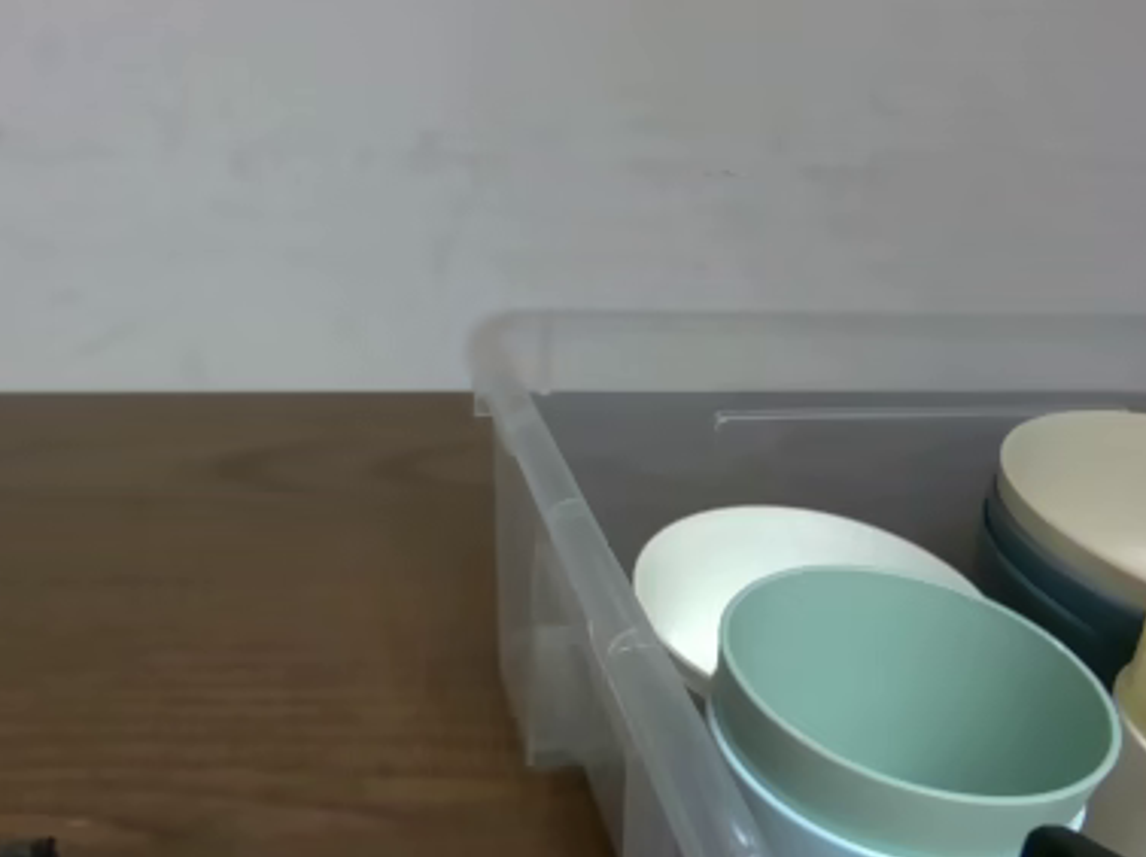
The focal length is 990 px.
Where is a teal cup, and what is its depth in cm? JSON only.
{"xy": [913, 715], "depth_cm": 22.9}
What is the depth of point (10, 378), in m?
0.577
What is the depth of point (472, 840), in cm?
31.8
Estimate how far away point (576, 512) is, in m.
0.228
